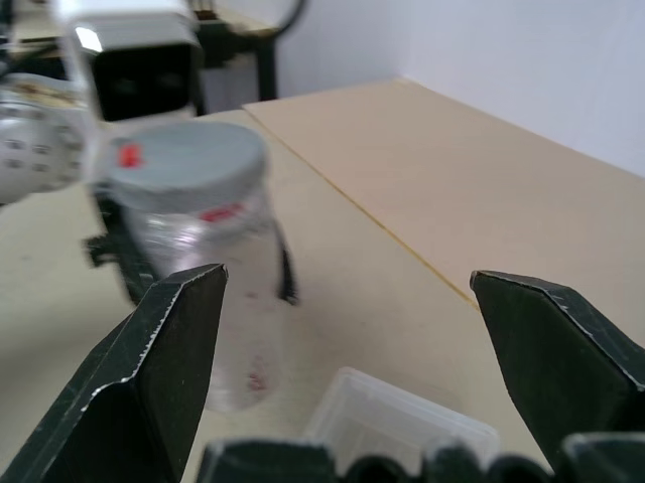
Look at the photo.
From the viewpoint of this photo, the point at 32,174 is 23.6 cm away.
By my estimate, the point at 97,47 is 13.9 cm from the camera.
The depth of the point at 590,113 exceeds that of the point at 119,192 by 48.1 cm.
Looking through the camera, the point at 190,244 is about 12.9 cm away.
Looking through the camera, the point at 582,413 is about 6.6 cm away.
Along the camera's viewing axis, the point at 351,191 is 51.1 cm out.
From the point at 32,174 to the point at 351,191 it is 34.9 cm.
The distance of the point at 97,47 from the point at 590,113 is about 69.5 cm.
